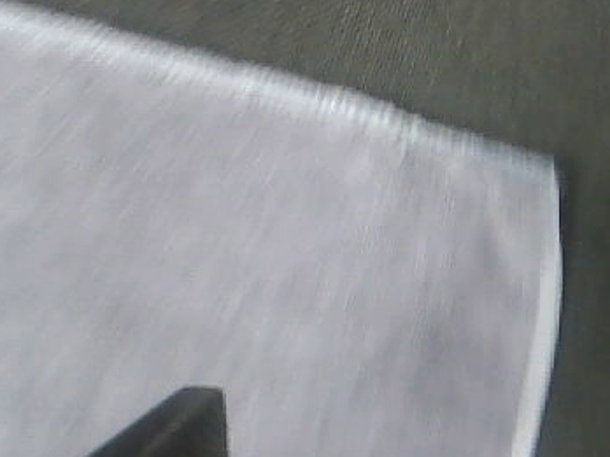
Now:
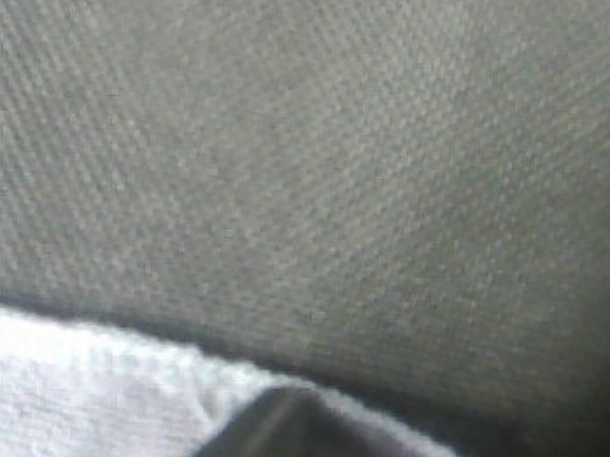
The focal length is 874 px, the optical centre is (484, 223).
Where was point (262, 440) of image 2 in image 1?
on the gripper
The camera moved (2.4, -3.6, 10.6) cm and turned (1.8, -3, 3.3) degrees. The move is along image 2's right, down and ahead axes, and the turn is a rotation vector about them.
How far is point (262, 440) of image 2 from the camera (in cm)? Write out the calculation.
Match in image 1: it moves with the camera, so can't triangulate
Depth ≈ 9.8 cm
